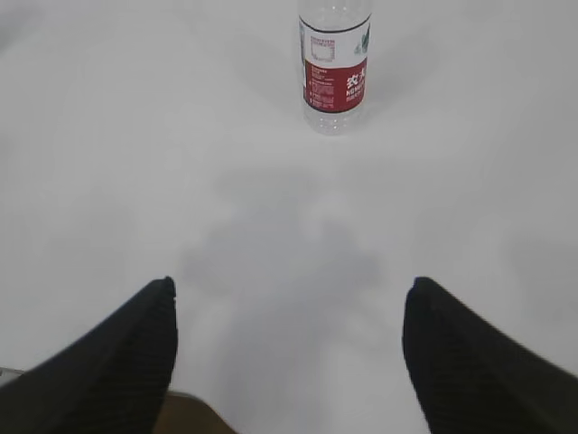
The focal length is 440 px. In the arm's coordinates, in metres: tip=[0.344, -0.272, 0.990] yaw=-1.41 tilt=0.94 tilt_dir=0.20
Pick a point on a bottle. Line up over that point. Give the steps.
Bottle: pixel (334, 26)
Where the gripper would land: (304, 395)
Gap right in the picture ≈ 0.037 m
Gap up in the picture ≈ 0.266 m
Picture right, in the arm's axes = (cos(yaw), sin(yaw)) = (cos(-1.41), sin(-1.41)) = (0.160, -0.987)
Picture up, in the arm's axes = (-sin(yaw), cos(yaw)) = (0.987, 0.160)
Move = gap right × picture right + gap up × picture up = 0.037 × (0.160, -0.987) + 0.266 × (0.987, 0.160) = (0.268, 0.006) m
Goal = tip + move = (0.344, -0.272) + (0.268, 0.006) = (0.612, -0.266) m
Distance to move = √(0.268² + 0.006²) = 0.268 m
Lined up to begin with (within 0.02 m)? 0.268 ≥ 0.02, so no
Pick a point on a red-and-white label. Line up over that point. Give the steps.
Red-and-white label: pixel (334, 56)
Where the gripper would land: (304, 395)
Gap right in the picture ≈ 0.038 m
Gap up in the picture ≈ 0.262 m
Picture right, in the arm's axes = (cos(yaw), sin(yaw)) = (cos(-1.41), sin(-1.41)) = (0.160, -0.987)
Picture up, in the arm's axes = (-sin(yaw), cos(yaw)) = (0.987, 0.160)
Move = gap right × picture right + gap up × picture up = 0.038 × (0.160, -0.987) + 0.262 × (0.987, 0.160) = (0.265, 0.004) m
Goal = tip + move = (0.344, -0.272) + (0.265, 0.004) = (0.609, -0.268) m
Distance to move = √(0.265² + 0.004²) = 0.265 m
Lined up to begin with (within 0.02 m)? 0.265 ≥ 0.02, so no
